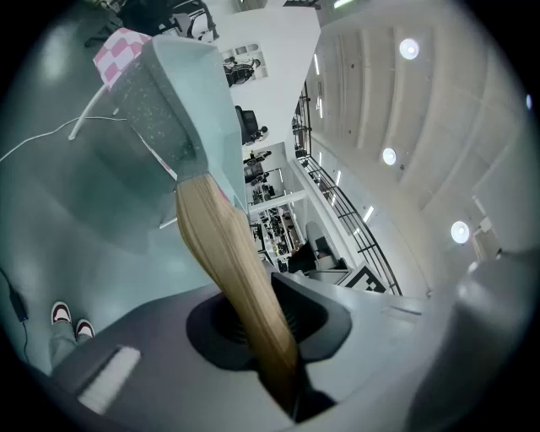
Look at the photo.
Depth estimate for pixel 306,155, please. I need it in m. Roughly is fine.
6.36

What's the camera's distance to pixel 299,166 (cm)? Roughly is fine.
564

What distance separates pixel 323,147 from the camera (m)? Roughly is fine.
7.29

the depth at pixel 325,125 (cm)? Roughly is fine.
688

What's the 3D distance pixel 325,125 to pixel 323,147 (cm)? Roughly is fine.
153

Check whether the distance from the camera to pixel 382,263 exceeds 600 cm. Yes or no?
no

